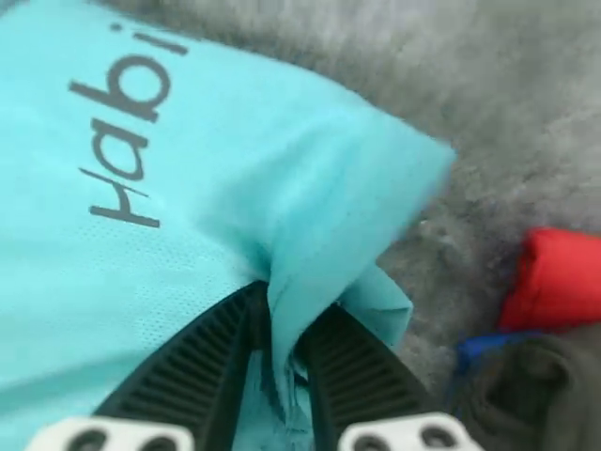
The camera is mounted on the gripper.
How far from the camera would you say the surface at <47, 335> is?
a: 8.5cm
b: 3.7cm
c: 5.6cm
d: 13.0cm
d
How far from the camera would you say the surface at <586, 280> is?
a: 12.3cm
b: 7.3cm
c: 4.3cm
a
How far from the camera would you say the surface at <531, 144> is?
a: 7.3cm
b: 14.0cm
b
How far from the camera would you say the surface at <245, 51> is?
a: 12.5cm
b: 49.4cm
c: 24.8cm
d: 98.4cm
a
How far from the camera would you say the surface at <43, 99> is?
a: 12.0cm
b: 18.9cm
a
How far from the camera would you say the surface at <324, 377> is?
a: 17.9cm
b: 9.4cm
b
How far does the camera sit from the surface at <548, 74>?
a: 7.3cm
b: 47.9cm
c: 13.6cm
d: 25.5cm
c
